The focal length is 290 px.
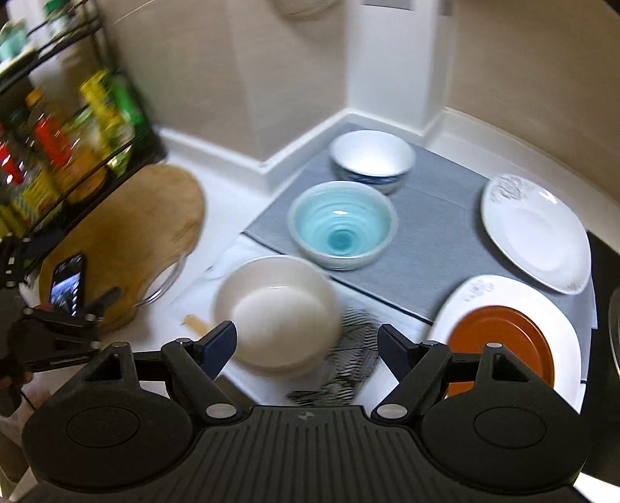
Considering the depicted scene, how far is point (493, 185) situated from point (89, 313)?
551 millimetres

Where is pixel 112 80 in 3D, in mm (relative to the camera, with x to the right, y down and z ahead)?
(-381, -343, 373)

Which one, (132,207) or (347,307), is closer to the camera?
(347,307)

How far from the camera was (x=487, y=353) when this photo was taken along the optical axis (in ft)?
0.254

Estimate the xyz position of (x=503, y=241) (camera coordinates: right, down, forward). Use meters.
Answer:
(0.274, -0.023, 0.337)

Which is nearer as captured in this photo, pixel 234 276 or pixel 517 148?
pixel 234 276

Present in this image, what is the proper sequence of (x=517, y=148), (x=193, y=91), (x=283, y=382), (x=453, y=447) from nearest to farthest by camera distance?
(x=453, y=447) → (x=283, y=382) → (x=193, y=91) → (x=517, y=148)

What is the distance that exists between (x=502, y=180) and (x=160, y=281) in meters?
0.551

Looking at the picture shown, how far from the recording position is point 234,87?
302 mm

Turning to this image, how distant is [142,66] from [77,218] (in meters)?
0.309

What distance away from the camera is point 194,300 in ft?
1.070

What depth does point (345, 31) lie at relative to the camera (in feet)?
1.181

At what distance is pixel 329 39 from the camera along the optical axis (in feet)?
1.138

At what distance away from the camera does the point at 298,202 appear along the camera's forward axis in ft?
1.128

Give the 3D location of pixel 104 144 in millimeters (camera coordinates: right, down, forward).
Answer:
(-401, -221, 421)

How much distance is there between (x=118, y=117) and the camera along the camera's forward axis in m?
0.405

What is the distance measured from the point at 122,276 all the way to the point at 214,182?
0.221 m

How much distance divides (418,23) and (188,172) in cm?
45.6

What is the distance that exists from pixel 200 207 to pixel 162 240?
7.6cm

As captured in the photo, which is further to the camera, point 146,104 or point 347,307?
point 146,104

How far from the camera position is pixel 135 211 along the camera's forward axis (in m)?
0.416

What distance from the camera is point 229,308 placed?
11.51 inches

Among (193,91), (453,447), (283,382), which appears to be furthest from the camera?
(193,91)
